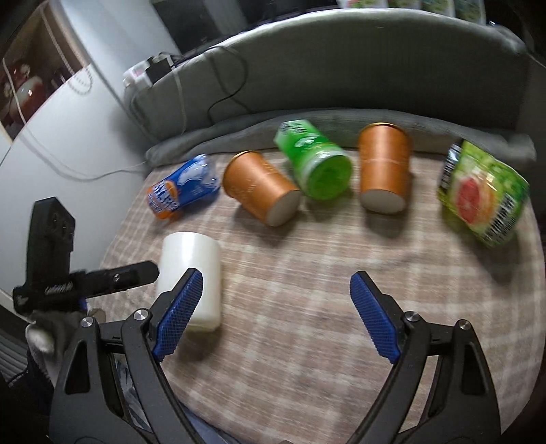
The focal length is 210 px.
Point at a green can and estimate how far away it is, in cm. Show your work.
Pixel: (323, 168)
Opposite edges: (293, 169), (336, 144)
Span in pixels = sqrt((336 - 293)**2 + (169 - 144)**2) = 50 px
True span ~ 5.5 cm
Distance = focal length * true span / span in pixels = 210 * 5.5 / 50 = 23.1 cm
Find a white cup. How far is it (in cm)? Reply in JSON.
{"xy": [186, 250], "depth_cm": 20.2}
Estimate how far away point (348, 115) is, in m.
0.256
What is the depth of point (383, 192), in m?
0.180
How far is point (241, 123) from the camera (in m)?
0.353
